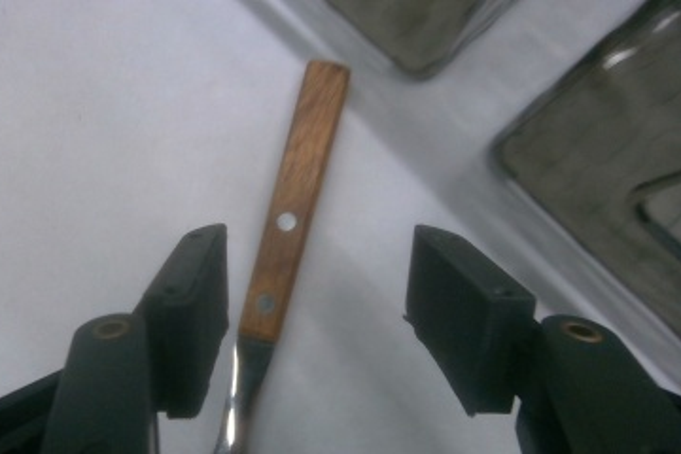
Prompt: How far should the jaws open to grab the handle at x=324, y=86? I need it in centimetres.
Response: Approx. 1.4 centimetres.

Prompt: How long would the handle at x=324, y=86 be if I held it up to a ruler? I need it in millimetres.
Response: Approx. 97 millimetres.

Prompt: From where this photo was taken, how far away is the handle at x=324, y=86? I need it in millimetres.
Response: Approx. 142 millimetres.

